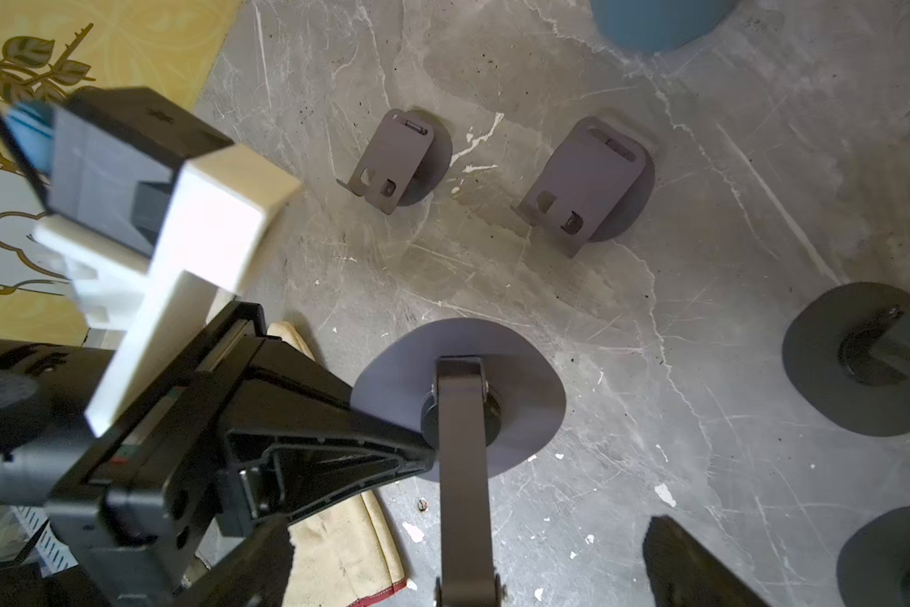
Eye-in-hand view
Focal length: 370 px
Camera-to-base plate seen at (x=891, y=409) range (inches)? ~8.6 inches
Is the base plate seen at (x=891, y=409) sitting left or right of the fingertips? right
